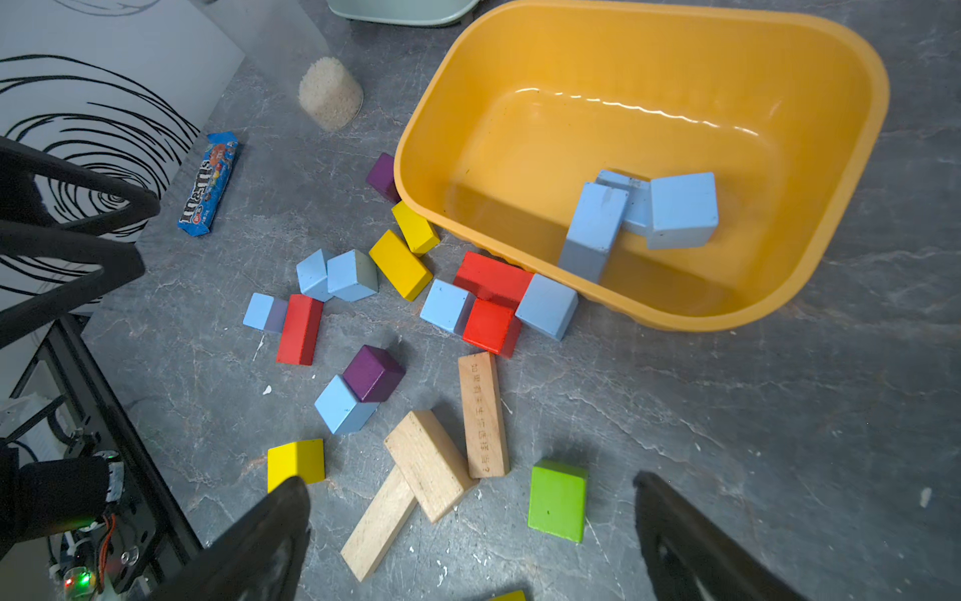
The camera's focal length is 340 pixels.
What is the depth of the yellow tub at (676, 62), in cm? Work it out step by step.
True size ≈ 24.5 cm
Edge pixels: (445, 55), (843, 215)
Size in pixels = √((843 − 445)² + (215 − 55)²) = 429 px
Distance = focal length × true size ÷ size in pixels = 340 × 24.5 ÷ 429 = 19.4 cm
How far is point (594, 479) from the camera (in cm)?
20.7
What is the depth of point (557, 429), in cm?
22.1
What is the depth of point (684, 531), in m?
0.07
